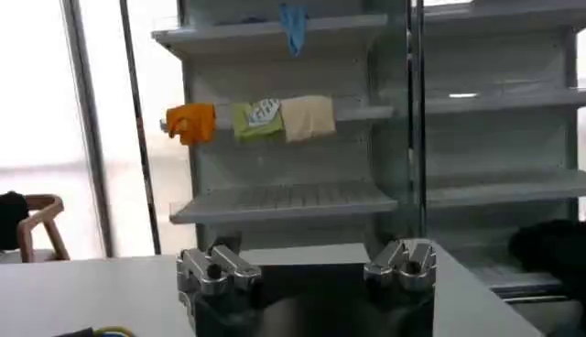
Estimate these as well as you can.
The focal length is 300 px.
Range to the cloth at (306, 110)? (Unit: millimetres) 1145 mm
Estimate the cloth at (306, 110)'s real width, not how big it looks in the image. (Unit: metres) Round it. 0.19 m
